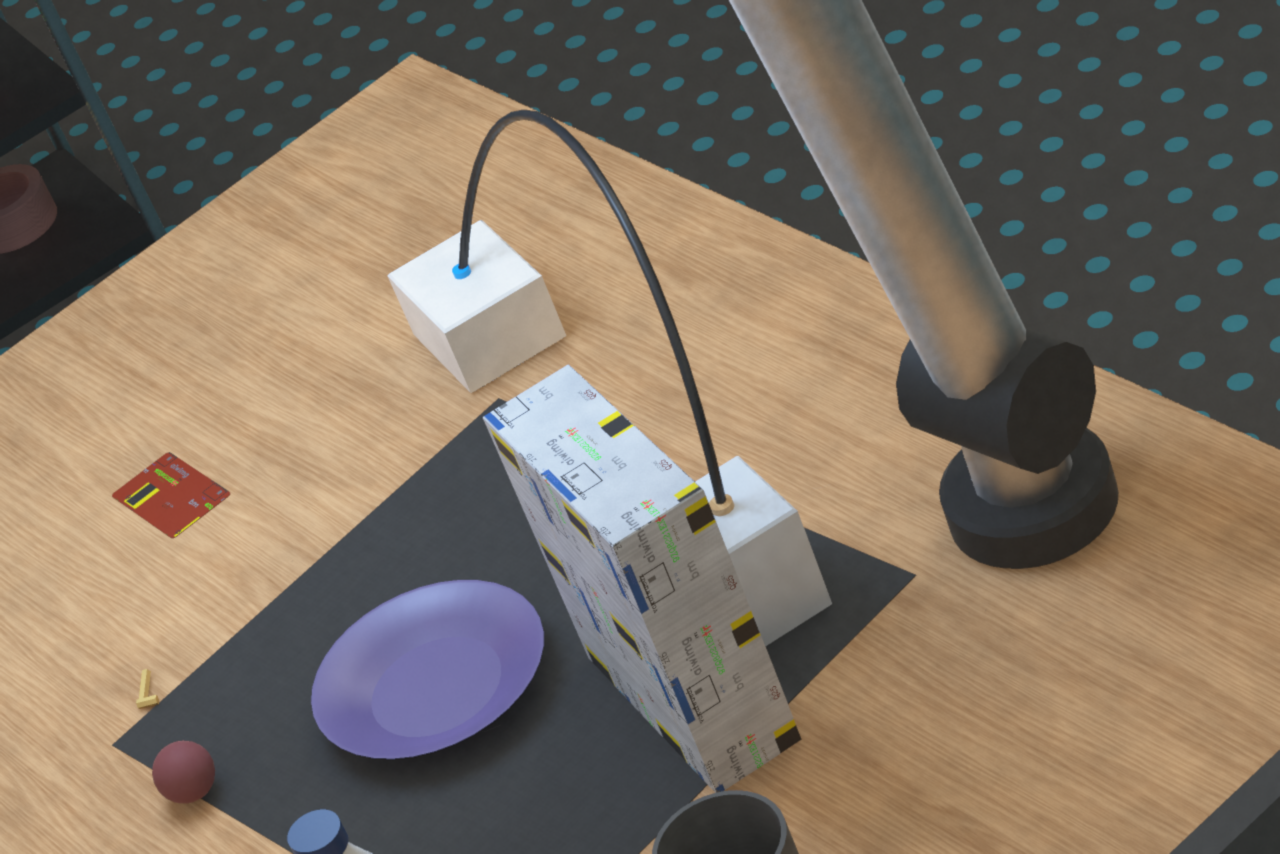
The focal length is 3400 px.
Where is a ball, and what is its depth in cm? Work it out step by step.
Pixel: (183, 772)
Edges: (152, 772), (214, 772)
Size in pixels = 214 - 152 = 62 px
Actual size ≈ 3.9 cm
Depth = focal length × actual size / size in pixels = 3400 × 3.9 / 62 = 213.9 cm
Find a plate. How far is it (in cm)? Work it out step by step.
Pixel: (427, 669)
Edges: (318, 723), (537, 614)
Size in pixels = √((537 - 318)² + (723 - 614)²) = 245 px
Actual size ≈ 15.5 cm
Depth = focal length × actual size / size in pixels = 3400 × 15.5 / 245 = 215.1 cm
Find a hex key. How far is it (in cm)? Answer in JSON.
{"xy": [144, 691], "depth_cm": 226.1}
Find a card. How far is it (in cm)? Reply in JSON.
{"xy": [171, 495], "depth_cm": 242.5}
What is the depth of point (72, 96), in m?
3.71
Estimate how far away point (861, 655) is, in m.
2.09
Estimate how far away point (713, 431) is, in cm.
229.6
